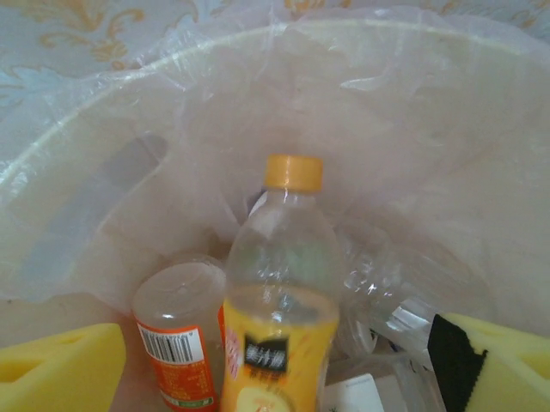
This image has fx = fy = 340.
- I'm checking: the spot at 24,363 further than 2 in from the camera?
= Yes.
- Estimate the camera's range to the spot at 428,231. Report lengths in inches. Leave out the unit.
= 8.6
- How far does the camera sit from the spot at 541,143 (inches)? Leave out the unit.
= 5.1
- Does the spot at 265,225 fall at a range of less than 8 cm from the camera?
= No.
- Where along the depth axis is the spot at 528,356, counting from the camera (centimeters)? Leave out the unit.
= 6.8
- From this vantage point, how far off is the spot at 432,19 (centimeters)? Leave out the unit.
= 12.3
